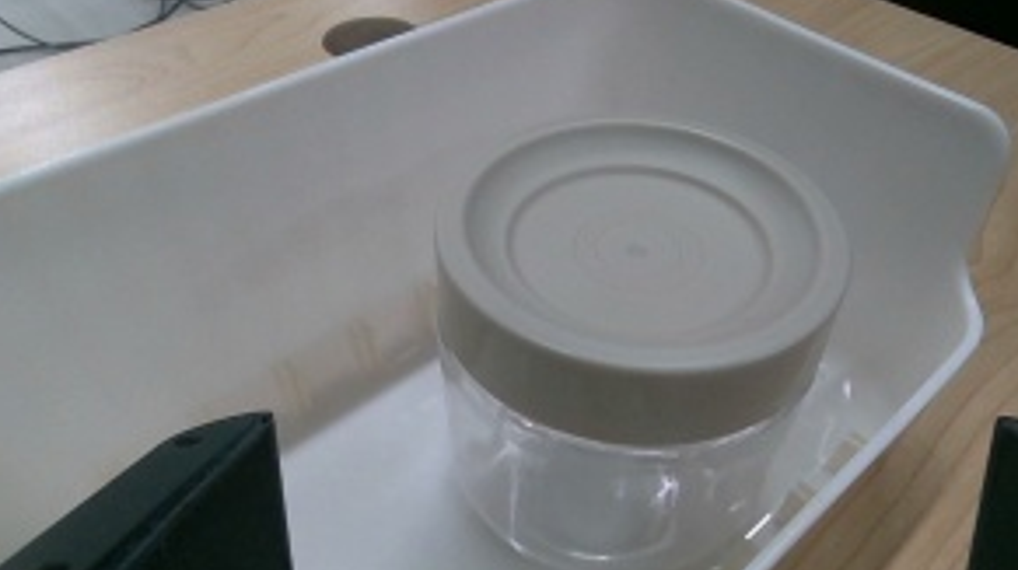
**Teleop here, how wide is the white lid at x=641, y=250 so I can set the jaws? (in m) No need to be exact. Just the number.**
0.07

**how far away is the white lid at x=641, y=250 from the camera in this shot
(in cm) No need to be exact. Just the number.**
15

